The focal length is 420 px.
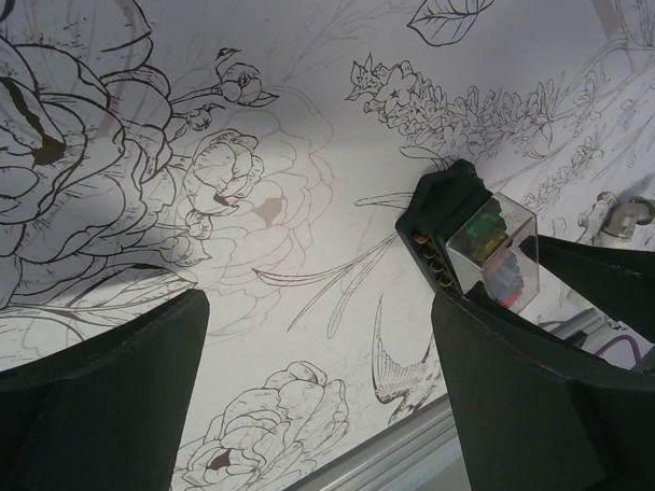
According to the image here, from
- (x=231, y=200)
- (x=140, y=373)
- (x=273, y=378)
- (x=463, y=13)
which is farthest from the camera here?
(x=273, y=378)

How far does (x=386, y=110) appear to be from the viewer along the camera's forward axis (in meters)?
0.180

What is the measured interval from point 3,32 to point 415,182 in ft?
0.555

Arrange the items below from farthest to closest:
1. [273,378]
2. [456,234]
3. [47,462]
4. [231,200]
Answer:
[273,378], [456,234], [231,200], [47,462]

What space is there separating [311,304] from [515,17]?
16.8cm

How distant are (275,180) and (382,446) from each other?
11.51 inches

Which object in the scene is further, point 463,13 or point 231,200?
point 463,13

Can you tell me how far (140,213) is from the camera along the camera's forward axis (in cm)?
13.9

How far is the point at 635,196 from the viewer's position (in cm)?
43.8

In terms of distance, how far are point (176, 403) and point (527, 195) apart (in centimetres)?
26.6

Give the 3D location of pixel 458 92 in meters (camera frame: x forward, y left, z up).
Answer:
(0.200, -0.062, 0.073)

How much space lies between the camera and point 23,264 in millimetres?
125

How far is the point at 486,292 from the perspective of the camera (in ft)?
0.709

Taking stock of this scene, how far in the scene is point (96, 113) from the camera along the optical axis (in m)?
0.117

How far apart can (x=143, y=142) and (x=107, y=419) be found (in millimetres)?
82

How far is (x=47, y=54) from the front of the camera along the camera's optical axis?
0.343 feet

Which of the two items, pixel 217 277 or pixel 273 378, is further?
pixel 273 378

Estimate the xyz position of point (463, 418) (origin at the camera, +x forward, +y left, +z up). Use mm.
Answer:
(118, -38, -49)

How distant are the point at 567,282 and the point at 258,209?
0.510 ft

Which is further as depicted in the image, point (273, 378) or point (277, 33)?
point (273, 378)

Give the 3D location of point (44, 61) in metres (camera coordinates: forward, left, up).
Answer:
(0.105, 0.071, 0.046)

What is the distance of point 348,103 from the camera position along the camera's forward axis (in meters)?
0.166

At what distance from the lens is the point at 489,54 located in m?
0.200
